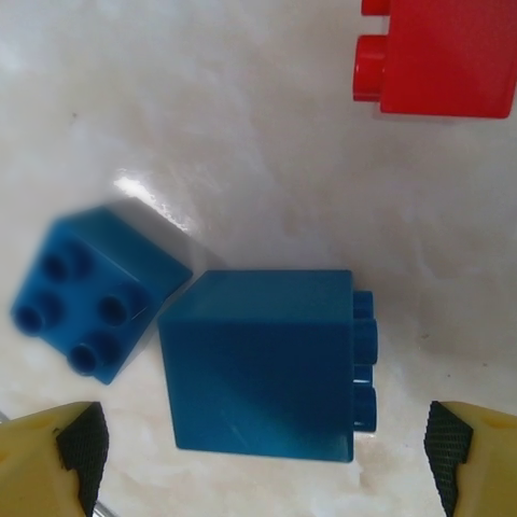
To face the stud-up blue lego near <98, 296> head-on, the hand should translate 4cm to the left and 2cm up.
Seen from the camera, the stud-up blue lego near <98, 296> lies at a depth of 10cm.
